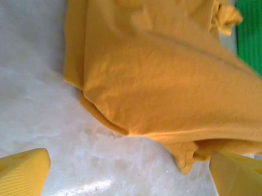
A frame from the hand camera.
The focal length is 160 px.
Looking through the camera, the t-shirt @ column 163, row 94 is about 172 mm away.
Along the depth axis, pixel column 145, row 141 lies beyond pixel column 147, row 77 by 87 mm.
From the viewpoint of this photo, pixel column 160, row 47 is 154 mm away.
